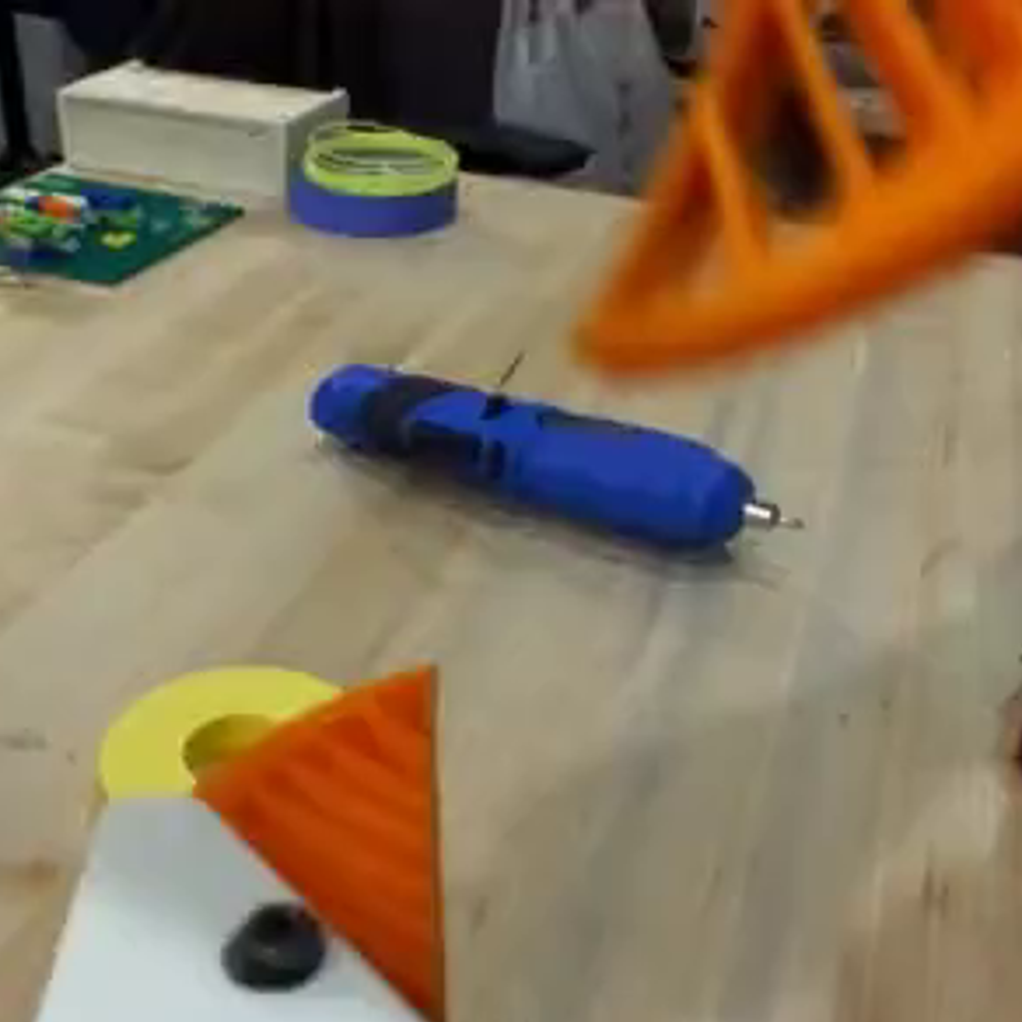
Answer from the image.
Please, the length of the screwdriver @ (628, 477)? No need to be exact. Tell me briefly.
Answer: The estimated length of the screwdriver @ (628, 477) is 23cm.
